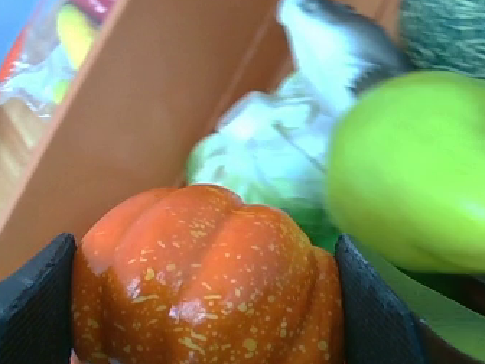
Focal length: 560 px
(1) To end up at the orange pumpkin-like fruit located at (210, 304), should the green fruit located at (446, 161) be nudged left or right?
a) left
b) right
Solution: a
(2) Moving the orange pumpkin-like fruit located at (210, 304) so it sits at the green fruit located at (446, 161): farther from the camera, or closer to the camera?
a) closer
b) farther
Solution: b
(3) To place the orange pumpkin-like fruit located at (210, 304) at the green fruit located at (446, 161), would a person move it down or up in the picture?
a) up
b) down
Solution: a
